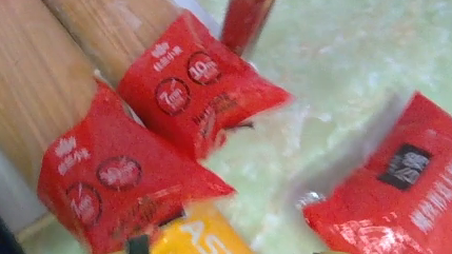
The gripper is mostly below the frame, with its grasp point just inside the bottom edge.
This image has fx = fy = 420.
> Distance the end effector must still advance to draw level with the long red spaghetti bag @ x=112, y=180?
8.3cm
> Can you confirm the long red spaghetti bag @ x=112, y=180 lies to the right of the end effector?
no
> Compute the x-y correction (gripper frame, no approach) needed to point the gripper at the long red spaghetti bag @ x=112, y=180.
left 5.5cm and down 4.7cm
